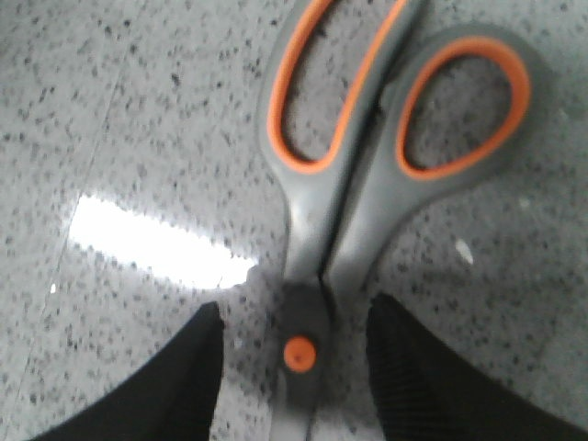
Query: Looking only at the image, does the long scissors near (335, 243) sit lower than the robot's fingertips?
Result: No.
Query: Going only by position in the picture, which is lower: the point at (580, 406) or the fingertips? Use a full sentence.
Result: In the picture, the point at (580, 406) appears lower than the fingertips.
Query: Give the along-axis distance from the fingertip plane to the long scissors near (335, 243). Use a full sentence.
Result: Looking down the gripper's axis, the fingertips are behind the long scissors near (335, 243) by 26 millimeters.
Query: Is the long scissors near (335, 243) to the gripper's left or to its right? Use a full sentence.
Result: To bring the tool in line with the long scissors near (335, 243), nudge it right.
